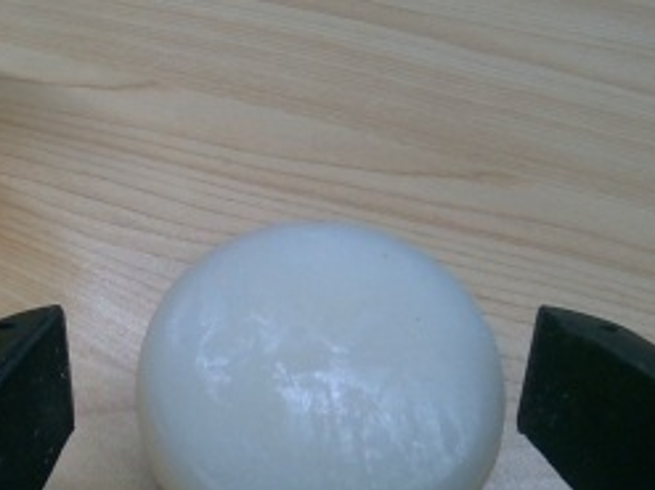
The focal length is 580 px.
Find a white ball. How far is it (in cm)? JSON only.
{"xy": [322, 388], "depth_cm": 9.3}
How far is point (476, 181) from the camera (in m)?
0.166
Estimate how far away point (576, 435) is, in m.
0.082
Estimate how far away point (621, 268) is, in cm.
15.1
